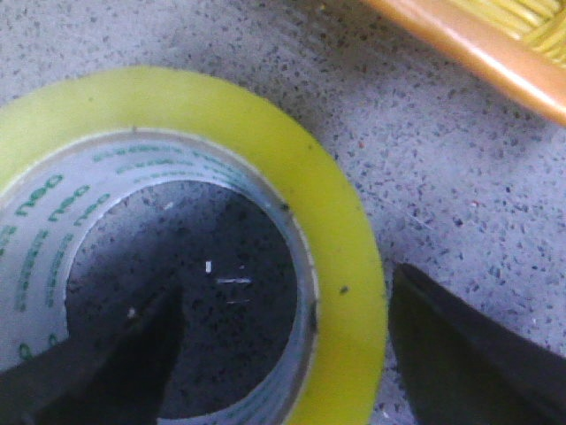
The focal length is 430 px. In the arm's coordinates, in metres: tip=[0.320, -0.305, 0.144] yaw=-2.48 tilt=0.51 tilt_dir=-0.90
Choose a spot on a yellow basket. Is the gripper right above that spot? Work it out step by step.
Yellow basket: at (509, 42)
Going straight down, the gripper lands at: (282, 319)
Error right in the picture ~ 0.042 m
Error up in the picture ~ 0.060 m
Picture right, in the arm's axes = (cos(yaw), sin(yaw)) = (cos(-2.48), sin(-2.48)) = (-0.789, -0.614)
Picture up, in the arm's axes = (-sin(yaw), cos(yaw)) = (0.614, -0.789)
Move = error right * picture right + error up * picture up = 0.042 * (-0.789, -0.614) + 0.060 * (0.614, -0.789) = (0.004, -0.073) m
Target = tip + move = (0.320, -0.305) + (0.004, -0.073) = (0.324, -0.378) m
Distance to move = sqrt(0.004**2 + (-0.073)**2) = 0.073 m
Lined up (within 0.02 m)? 0.073 >= 0.02, so no
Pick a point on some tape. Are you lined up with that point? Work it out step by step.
Tape: at (93, 139)
Going straight down, the gripper lands at: (282, 319)
Error right in the picture ~ -0.040 m
Error up in the picture ~ 0.039 m
Picture right, in the arm's axes = (cos(yaw), sin(yaw)) = (cos(-2.48), sin(-2.48)) = (-0.789, -0.614)
Picture up, in the arm's axes = (-sin(yaw), cos(yaw)) = (0.614, -0.789)
Move = error right * picture right + error up * picture up = -0.040 * (-0.789, -0.614) + 0.039 * (0.614, -0.789) = (0.056, -0.006) m
Target = tip + move = (0.320, -0.305) + (0.056, -0.006) = (0.376, -0.311) m
Distance to move = sqrt(0.056**2 + (-0.006)**2) = 0.056 m
Lined up (within 0.02 m)? 0.056 >= 0.02, so no
